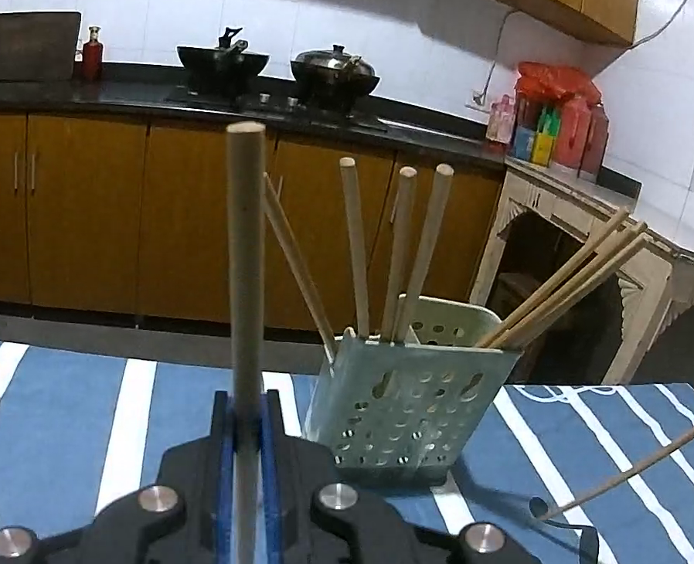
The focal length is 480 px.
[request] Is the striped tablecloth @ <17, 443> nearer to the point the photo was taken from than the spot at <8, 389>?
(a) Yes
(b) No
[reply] (a)
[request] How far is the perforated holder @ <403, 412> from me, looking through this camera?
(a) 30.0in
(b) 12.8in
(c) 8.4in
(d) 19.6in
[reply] (b)
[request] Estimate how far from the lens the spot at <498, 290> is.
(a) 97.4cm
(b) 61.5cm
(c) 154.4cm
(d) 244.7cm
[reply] (c)
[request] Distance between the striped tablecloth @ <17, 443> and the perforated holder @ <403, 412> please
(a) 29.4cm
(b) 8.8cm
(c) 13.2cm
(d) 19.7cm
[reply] (a)
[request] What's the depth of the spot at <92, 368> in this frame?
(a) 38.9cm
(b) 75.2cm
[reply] (a)
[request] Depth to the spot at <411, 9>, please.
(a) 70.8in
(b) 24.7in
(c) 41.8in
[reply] (a)
